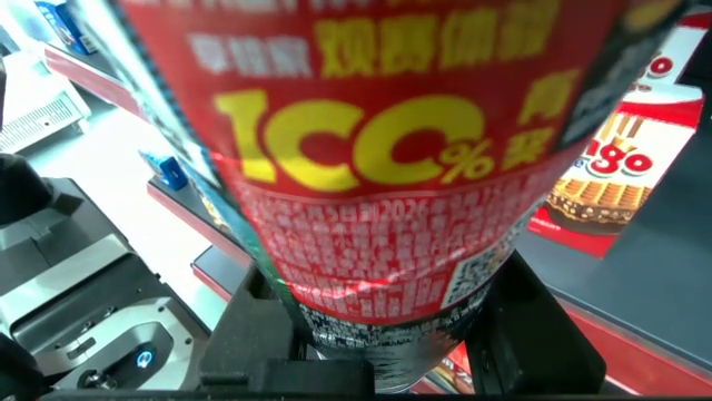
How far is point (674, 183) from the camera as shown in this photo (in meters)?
0.334

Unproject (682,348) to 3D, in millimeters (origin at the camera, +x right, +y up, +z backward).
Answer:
(226, -97, -244)

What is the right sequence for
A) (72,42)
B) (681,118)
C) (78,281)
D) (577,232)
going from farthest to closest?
(72,42), (78,281), (577,232), (681,118)

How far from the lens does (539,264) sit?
0.297m

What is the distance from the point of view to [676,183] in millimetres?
334

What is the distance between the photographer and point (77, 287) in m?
0.446

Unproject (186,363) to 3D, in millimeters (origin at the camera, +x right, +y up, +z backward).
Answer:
(-168, -163, -375)

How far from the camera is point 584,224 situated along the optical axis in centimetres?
27.9

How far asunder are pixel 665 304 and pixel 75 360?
0.533m

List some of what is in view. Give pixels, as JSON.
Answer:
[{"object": "red chip can", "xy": [378, 167]}]

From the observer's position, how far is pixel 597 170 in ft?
0.801

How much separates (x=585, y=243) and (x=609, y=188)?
61 millimetres

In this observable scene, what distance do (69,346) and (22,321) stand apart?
0.075m

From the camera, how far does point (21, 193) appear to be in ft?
1.614

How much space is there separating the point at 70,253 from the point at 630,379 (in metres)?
0.613

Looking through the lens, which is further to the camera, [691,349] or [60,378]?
[60,378]

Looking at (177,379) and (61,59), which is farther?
(61,59)

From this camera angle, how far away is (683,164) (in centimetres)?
34.7
